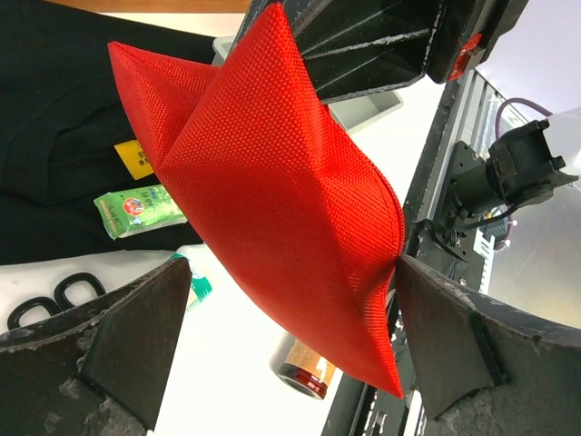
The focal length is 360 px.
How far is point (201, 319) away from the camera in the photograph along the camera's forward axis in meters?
0.31

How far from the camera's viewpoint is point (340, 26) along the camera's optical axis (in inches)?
4.70

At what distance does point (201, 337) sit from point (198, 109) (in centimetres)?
23.8

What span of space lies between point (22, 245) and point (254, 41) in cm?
24.9

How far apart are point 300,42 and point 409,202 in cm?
40.2

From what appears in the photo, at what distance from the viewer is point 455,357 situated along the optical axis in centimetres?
9.2

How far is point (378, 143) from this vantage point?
1.586 feet

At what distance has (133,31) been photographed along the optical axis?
33.9 centimetres

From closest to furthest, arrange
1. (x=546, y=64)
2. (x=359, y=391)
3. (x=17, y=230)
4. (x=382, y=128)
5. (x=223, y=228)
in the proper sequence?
(x=223, y=228) → (x=17, y=230) → (x=359, y=391) → (x=382, y=128) → (x=546, y=64)

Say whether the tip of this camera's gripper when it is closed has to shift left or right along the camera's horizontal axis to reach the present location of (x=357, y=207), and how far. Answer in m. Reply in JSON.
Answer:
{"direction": "right", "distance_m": 0.022}

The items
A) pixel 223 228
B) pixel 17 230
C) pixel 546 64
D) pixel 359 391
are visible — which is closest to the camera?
pixel 223 228

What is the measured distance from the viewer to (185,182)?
12.4cm

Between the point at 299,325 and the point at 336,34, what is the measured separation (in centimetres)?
12.4

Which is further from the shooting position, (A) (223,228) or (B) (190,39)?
(B) (190,39)

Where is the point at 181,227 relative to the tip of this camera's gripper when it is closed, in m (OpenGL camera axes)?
(-0.097, 0.010, -0.157)

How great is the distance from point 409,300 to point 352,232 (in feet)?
0.12

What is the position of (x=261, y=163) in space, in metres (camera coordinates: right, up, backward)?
(-0.010, 0.017, -0.109)

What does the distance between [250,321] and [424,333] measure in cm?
23.4

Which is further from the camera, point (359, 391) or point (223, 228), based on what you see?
point (359, 391)

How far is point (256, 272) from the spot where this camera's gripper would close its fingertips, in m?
0.01

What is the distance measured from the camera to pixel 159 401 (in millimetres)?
114

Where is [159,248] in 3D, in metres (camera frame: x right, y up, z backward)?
(-0.115, -0.026, -0.297)

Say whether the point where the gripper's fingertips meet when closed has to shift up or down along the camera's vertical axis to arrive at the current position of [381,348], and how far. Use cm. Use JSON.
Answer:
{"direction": "down", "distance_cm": 3.7}

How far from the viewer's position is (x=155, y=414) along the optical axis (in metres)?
0.11

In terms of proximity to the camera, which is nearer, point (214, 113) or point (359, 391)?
point (214, 113)

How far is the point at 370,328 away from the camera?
0.472 ft

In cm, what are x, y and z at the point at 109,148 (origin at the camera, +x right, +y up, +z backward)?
(-14.9, 5.5, -28.2)
